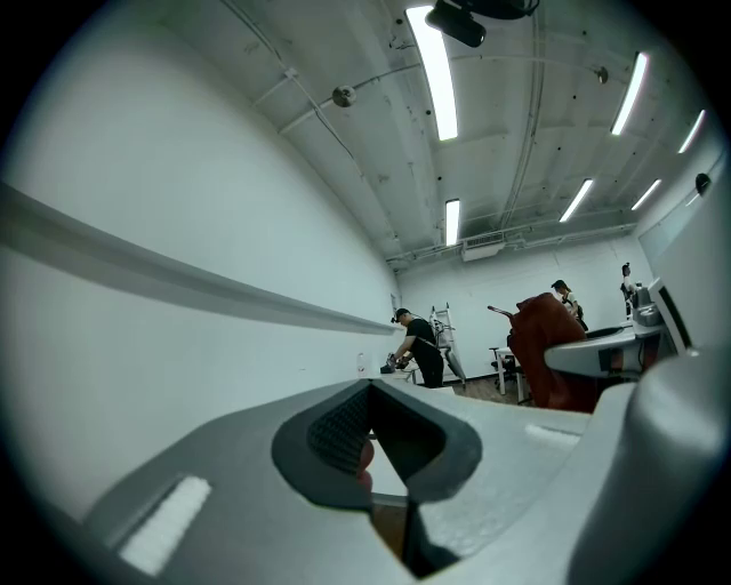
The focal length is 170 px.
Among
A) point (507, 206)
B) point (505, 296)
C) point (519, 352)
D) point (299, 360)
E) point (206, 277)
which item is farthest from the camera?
point (505, 296)

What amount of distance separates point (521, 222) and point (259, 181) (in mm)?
5019

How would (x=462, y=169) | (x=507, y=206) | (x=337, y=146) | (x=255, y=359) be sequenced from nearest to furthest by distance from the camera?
(x=255, y=359)
(x=337, y=146)
(x=462, y=169)
(x=507, y=206)

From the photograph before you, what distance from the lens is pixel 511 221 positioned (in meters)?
3.16

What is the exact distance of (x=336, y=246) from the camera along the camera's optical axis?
6.144 ft

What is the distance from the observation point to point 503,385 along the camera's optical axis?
6.732ft

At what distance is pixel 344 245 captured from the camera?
6.764ft

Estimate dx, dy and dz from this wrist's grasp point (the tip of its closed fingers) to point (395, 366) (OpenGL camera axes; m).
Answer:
(0.365, -0.868, -1.948)

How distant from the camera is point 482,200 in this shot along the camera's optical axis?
2.60 m

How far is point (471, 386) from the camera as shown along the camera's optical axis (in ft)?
9.29

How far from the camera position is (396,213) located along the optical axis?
282.4 centimetres

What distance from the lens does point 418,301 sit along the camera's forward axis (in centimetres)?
409.8

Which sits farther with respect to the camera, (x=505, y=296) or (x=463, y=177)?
(x=505, y=296)

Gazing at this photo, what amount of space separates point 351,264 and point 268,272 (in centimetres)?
123.0

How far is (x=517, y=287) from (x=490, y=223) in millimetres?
1601

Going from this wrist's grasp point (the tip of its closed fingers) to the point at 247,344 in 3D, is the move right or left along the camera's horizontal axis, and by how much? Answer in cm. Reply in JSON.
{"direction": "left", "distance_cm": 70.1}

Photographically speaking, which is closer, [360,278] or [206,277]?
[206,277]

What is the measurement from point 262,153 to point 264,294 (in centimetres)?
114.6

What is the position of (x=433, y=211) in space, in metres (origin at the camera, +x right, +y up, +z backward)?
(1.134, 1.372, -2.639)

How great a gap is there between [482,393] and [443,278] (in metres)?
2.64

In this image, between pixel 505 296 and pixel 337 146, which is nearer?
pixel 337 146

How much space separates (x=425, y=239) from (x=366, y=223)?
1.55 meters

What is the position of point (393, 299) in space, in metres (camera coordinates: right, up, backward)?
(0.586, -0.144, -3.647)

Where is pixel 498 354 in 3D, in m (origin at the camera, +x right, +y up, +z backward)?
(2.037, -0.949, -2.188)

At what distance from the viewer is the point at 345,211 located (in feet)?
7.72

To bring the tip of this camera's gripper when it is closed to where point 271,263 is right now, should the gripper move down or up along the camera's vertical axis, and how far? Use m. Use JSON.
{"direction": "up", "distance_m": 0.244}

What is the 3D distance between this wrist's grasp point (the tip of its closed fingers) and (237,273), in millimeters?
968
